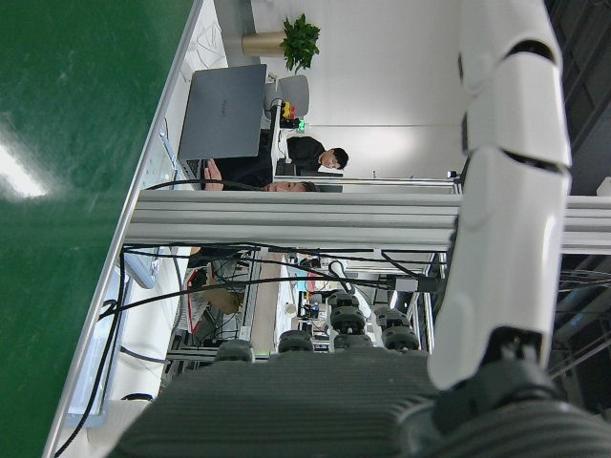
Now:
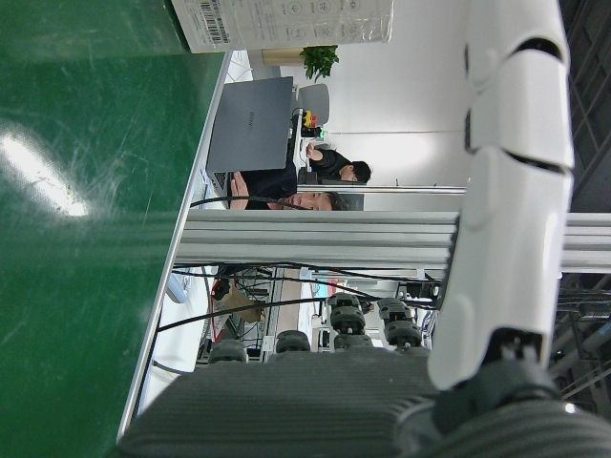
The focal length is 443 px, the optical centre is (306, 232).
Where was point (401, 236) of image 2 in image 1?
[359, 217]
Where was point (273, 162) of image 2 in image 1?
[246, 150]
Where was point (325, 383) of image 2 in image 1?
moved
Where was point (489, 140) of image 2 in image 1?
moved
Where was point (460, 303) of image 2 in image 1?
moved
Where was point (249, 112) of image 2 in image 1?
[222, 99]
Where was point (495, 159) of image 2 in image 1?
moved
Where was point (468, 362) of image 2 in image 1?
moved
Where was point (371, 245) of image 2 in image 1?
[330, 226]
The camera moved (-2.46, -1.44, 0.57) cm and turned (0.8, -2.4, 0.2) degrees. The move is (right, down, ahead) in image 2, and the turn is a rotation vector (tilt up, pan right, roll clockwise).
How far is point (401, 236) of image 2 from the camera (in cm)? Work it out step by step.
Same point in image 1: (359, 217)
Lens distortion: small
With the camera's turn undone = (359, 217) rotated by (-0.8, 2.4, -0.2) degrees = (378, 223)
Shift in x = 378 − 401 = -23 px
Pixels from centre = 378 − 306 = 72 px
Depth = (focal length × move right − pixels from centre × move ahead) / shift = (443 × (-2.46) − 72 × 0.57) / (-23) = (-1089.78 − 41.04) / (-23) = -1130.82 / (-23) = 49.2 cm
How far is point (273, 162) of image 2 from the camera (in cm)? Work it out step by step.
Same point in image 1: (246, 150)
Lens distortion: small
With the camera's turn undone = (246, 150) rotated by (-0.8, 2.4, -0.2) degrees = (265, 157)
Shift in x = 265 − 273 = -8 px, too small to triangulate
Estimated depth ≈ 116.9 cm
